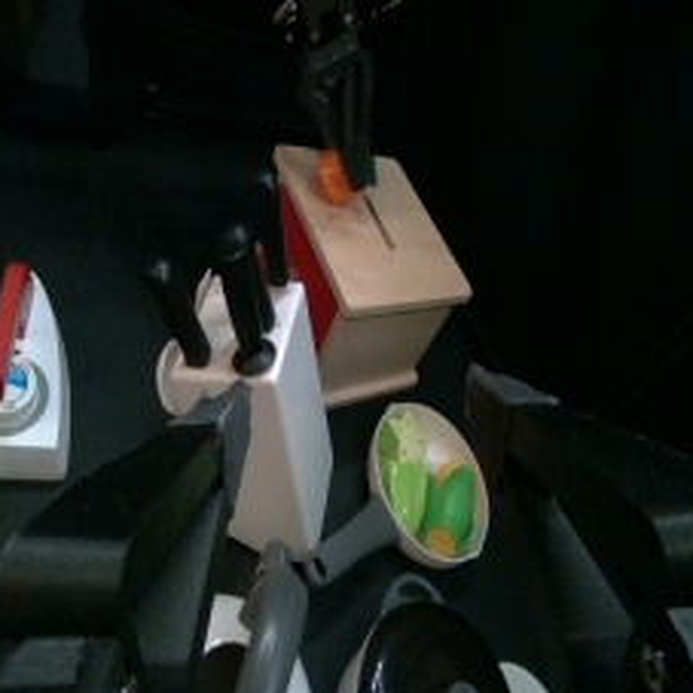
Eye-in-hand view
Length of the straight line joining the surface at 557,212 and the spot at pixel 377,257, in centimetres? 22.5 cm.
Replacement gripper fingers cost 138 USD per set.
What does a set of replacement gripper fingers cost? A set costs 138 USD.
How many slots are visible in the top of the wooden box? Just one
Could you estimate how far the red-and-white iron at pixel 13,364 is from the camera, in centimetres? 30.1 cm.
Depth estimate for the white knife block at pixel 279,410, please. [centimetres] 27.9 cm.
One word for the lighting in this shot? Dim
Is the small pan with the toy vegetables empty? No, it has green toy food in it.
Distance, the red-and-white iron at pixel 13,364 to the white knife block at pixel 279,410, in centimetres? 17.8 cm.
